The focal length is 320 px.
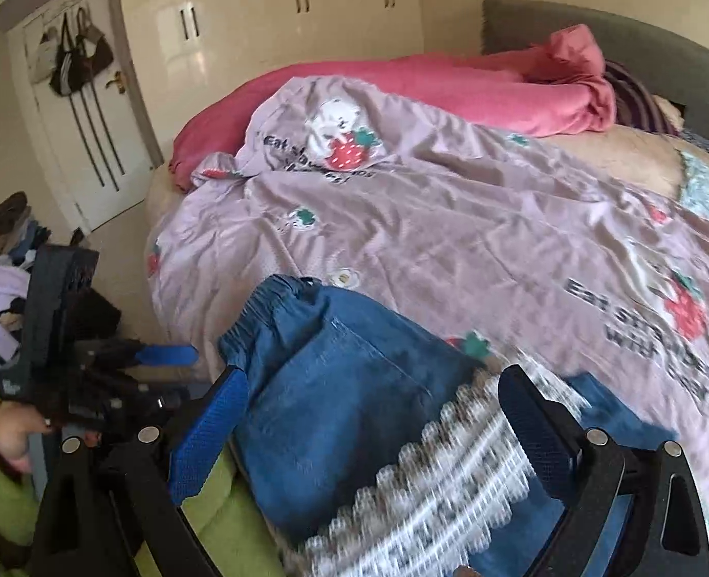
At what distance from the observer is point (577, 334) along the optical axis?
229mm

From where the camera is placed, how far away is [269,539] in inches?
6.48

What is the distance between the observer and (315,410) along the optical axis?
0.207 m

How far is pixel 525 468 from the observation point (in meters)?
0.148

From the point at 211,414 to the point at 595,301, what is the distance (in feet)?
1.067

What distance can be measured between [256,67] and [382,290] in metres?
2.134

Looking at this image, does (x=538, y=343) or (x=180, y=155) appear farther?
(x=180, y=155)

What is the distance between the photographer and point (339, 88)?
531 millimetres

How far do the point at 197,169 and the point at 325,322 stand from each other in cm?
43.0

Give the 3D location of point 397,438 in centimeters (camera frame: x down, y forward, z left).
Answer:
(9.7, 18.7, -2.7)

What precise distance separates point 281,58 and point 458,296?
2.224 m

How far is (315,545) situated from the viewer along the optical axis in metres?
0.141

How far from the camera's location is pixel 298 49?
5.671 ft

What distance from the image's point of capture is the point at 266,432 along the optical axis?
0.197m

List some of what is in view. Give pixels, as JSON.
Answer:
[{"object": "printed lettering", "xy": [652, 342]}]

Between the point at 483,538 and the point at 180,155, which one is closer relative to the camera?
the point at 483,538

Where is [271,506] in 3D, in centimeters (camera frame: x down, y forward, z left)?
(14.5, 16.9, 5.7)

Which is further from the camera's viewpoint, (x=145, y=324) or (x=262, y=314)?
(x=145, y=324)
